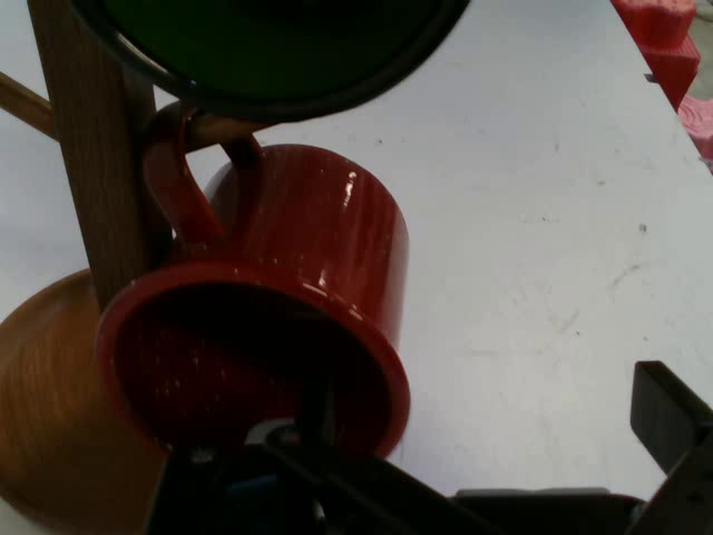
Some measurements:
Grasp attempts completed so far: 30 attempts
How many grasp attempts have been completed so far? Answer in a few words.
30 attempts

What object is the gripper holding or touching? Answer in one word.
Mug

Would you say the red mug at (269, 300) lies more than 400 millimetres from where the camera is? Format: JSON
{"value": false}

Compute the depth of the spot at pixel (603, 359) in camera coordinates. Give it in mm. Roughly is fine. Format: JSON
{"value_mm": 351}

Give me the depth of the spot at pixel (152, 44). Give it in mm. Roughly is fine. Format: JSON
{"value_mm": 147}

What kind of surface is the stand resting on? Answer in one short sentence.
It is on a flat white surface with some small dark marks.

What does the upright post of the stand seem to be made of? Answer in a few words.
Brown wood

